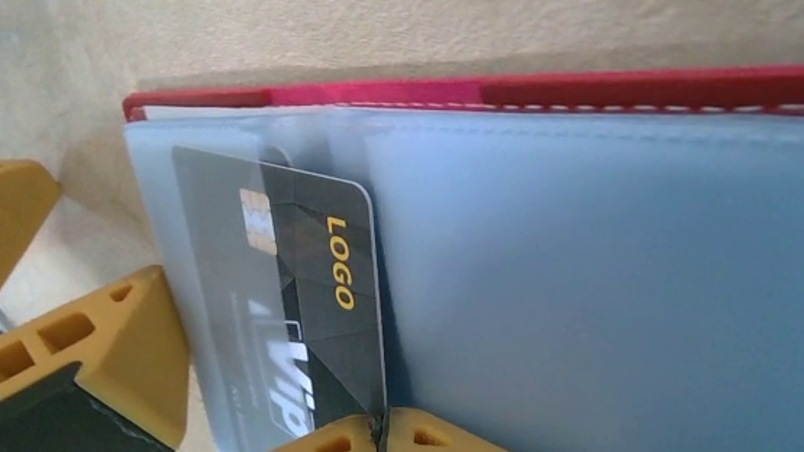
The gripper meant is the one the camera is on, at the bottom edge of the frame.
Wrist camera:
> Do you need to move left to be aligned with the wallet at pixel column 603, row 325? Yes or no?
No.
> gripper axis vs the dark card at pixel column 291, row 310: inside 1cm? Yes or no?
No.
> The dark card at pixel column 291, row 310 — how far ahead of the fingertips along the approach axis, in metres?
Roughly 0.018m.
